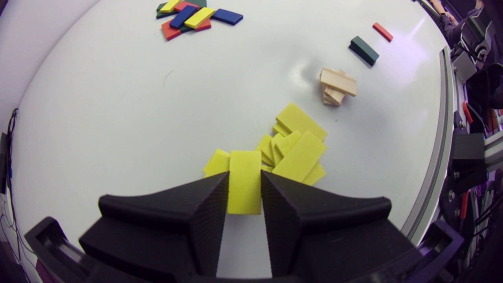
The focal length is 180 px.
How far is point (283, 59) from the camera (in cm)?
18.4
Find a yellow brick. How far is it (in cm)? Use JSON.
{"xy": [244, 181], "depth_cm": 12.8}
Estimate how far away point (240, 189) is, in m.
0.13
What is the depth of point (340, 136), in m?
0.15
